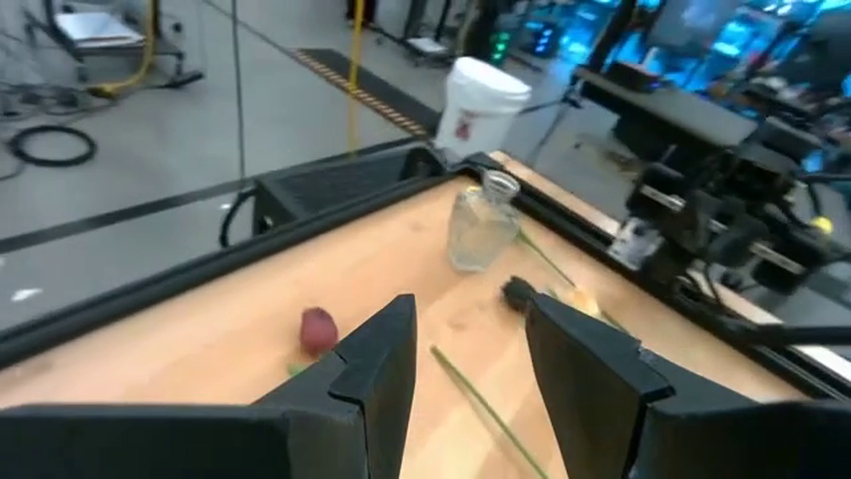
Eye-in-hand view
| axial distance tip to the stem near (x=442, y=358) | 11 inches. |
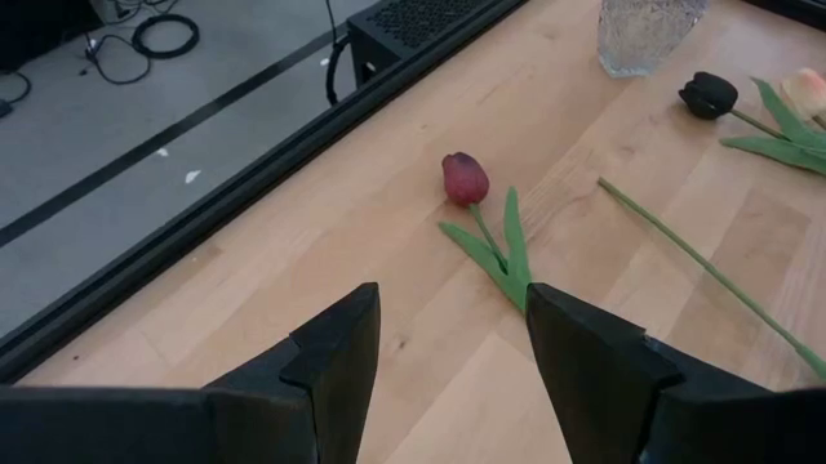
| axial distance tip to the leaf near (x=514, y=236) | 8 inches. |
